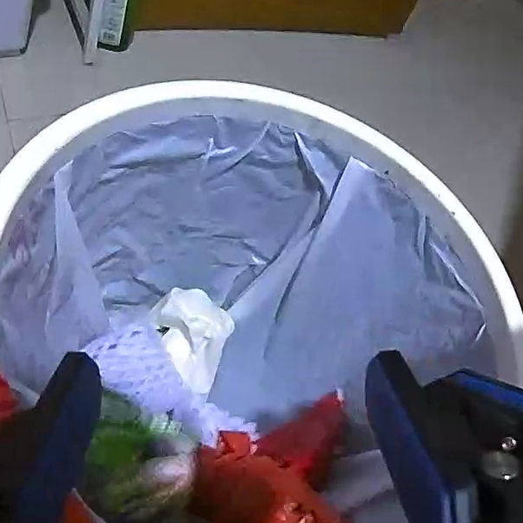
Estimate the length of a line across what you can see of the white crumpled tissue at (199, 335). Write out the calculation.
Physical size ≈ 5.9 cm
Edge pixels: (172, 290), (218, 367)
Apparent size = √((218 − 172)² + (367 − 290)²) = 90 px
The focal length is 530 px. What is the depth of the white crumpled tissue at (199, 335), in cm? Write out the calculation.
Depth = focal length × physical size ÷ apparent size = 530 × 5.9 ÷ 90 = 34.7 cm
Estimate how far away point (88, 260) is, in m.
0.282
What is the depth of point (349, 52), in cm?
133.7
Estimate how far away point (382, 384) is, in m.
0.104
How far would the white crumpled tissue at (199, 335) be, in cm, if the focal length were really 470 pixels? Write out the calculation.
Depth = focal length × physical size ÷ apparent size = 470 × 5.9 ÷ 90 = 30.8 cm
